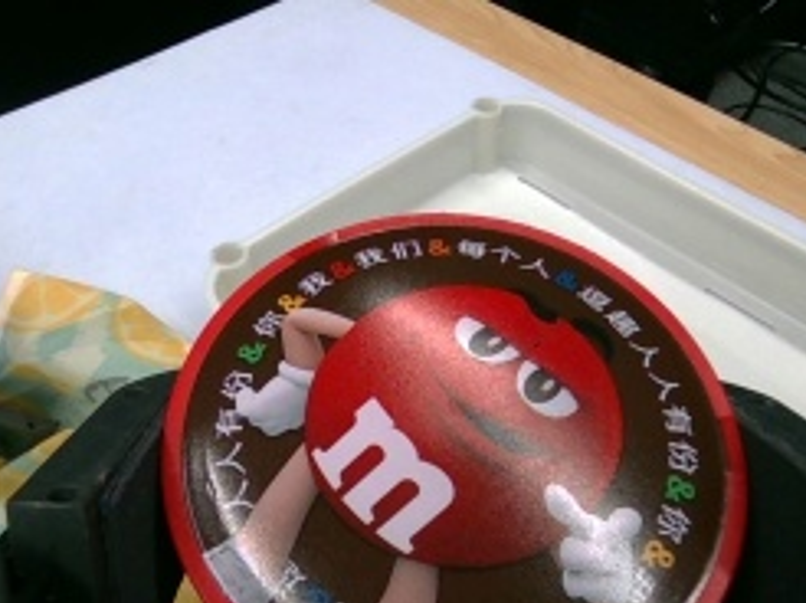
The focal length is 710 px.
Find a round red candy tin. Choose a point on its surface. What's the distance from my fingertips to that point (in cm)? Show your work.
Where the fingertips would meet: at (428, 447), depth ≈ 11.2 cm
Round red candy tin: at (457, 466), depth ≈ 8.3 cm
Forward = object depth - fingertip depth = 8.3 - 11.2 = -2.9 cm
Right of the fingertips ≈ 0.1 cm
Down from the fingertips ≈ 0.0 cm
Distance = √(forward² + right² + down²) = √((-2.9)² + 0.1² + 0.0²) = 2.9 cm
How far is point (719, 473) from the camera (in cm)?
8.3
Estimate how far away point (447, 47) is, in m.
0.473
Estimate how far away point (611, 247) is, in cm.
35.0
